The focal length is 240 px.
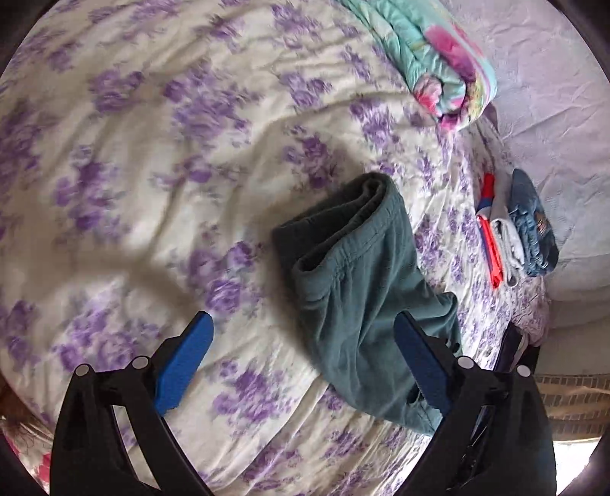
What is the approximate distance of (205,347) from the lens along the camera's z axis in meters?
0.10

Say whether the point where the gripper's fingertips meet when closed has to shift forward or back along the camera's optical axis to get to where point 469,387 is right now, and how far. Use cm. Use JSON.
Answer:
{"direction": "back", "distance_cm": 7.9}

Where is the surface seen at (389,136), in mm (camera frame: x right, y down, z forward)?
(91, -120, 214)

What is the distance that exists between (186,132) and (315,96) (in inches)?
4.53

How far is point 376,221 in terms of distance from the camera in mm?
152

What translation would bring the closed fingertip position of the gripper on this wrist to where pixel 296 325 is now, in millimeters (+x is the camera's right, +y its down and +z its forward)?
(-4, 14, 17)

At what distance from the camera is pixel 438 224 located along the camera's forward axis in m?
0.27

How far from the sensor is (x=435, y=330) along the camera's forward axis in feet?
0.80

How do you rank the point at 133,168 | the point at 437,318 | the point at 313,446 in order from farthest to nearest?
the point at 437,318, the point at 313,446, the point at 133,168

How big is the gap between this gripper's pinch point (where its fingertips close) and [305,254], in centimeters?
3.4

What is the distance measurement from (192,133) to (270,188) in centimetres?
6.3

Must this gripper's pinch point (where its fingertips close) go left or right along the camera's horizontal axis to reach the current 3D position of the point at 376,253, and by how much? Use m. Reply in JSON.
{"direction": "right", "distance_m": 0.053}

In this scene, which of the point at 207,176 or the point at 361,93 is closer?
the point at 207,176

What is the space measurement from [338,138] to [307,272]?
0.12 m

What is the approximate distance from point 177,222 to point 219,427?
130mm

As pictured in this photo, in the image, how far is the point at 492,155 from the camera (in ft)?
1.51

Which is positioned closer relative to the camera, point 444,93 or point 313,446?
point 313,446

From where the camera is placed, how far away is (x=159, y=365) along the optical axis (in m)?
0.07

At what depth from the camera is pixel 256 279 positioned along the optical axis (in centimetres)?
13.6

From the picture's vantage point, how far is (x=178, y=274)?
11.3 cm

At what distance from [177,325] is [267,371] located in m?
0.06

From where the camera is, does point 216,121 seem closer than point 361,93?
Yes

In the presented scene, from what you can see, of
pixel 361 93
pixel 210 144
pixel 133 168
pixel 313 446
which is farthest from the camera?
pixel 361 93

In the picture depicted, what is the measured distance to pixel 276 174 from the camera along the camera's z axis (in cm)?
14.8

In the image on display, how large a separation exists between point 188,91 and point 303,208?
116 mm

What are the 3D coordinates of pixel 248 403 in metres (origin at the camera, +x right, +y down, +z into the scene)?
(-0.035, 0.098, 0.123)

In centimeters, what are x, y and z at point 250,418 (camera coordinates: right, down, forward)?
(-3.5, 11.1, 12.3)
